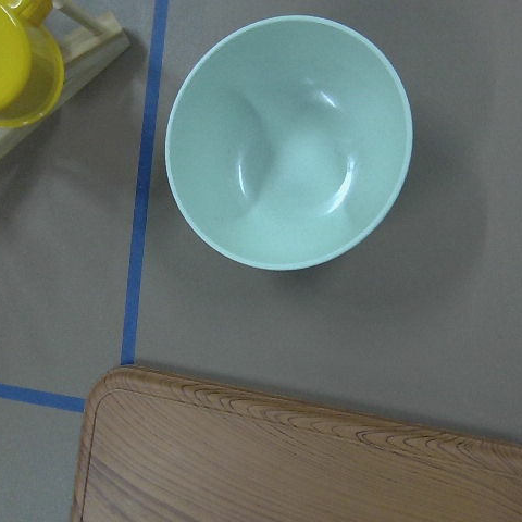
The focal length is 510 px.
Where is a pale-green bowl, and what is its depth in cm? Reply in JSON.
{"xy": [289, 140], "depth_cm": 32.0}
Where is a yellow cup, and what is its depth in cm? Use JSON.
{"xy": [7, 62], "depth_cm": 26.9}
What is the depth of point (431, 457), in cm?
28.6
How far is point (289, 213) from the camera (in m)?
0.317
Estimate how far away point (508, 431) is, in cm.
28.8
